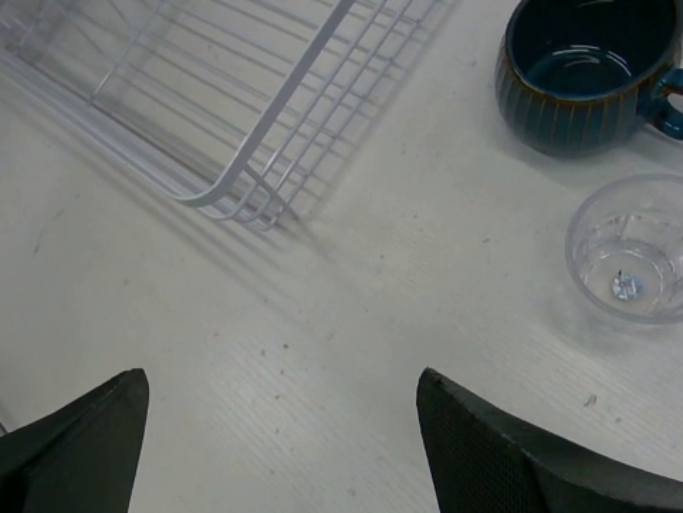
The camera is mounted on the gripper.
Operator: Do you need to move left to be aligned with the dark-blue mug?
[A] Yes [B] No
Robot: [B] No
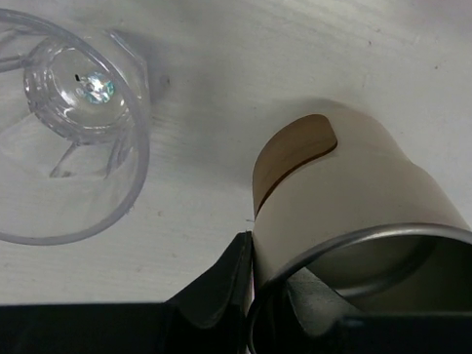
Operator: Do you need to move left to be aligned with the tan cup seen at [364, 210]?
[A] Yes [B] No
Robot: [B] No
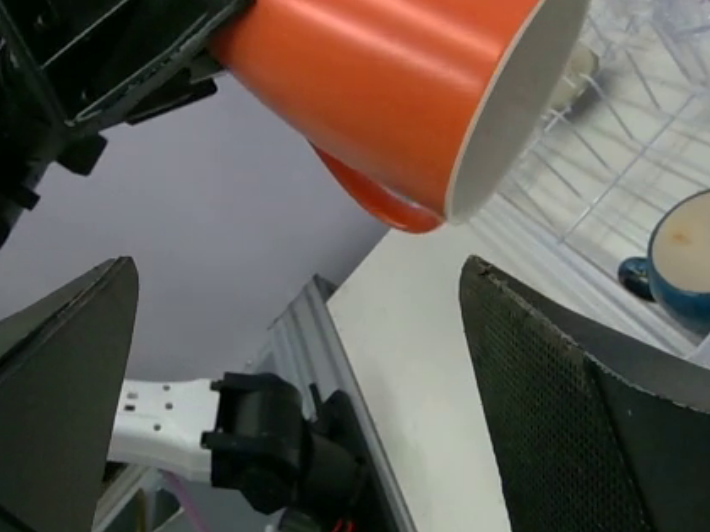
Operator: Do you need to move left to be aligned with the orange mug seen at [398, 53]?
[A] Yes [B] No
Robot: [B] No
